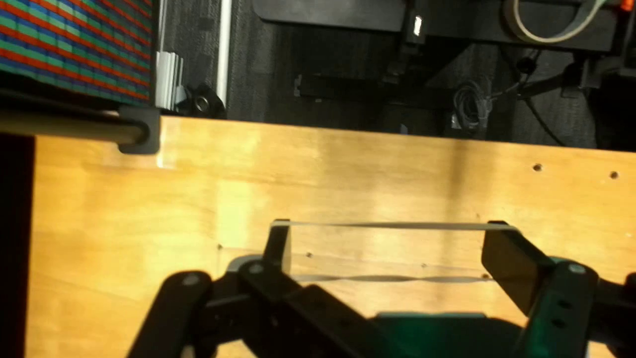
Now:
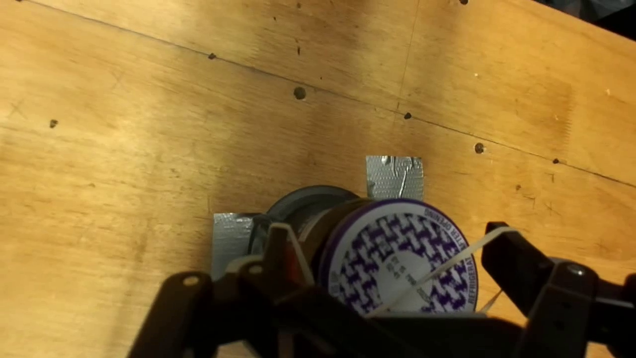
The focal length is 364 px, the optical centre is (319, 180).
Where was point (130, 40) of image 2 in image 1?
[370, 276]
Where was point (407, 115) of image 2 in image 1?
hidden
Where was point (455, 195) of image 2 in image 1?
hidden
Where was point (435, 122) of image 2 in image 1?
hidden
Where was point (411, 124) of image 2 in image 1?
hidden
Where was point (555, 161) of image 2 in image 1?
out of view
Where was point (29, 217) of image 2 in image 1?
out of view
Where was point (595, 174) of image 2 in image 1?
out of view
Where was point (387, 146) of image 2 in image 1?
hidden
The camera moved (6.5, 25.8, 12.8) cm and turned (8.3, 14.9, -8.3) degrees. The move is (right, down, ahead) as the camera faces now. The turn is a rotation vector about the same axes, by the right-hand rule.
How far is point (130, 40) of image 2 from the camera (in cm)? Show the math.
Same point in image 1: (370, 276)
Lens distortion: small
With the camera's turn undone = (370, 276) rotated by (-8.3, -14.9, 8.3) degrees = (256, 335)
Shift in y = 335 - 40 = 295 px
Pixels from centre = 335 - 180 = 155 px
Depth = (focal length · move down - pixels from centre · move ahead) / shift = (364 · 25.8 - 155 · 12.8) / 295 = (9391.2 - 1984) / 295 = 7407.2 / 295 = 25.1 cm
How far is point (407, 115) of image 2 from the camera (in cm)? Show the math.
Same point in image 1: hidden, so can't triangulate
Depth by eye ≈ 29.7 cm
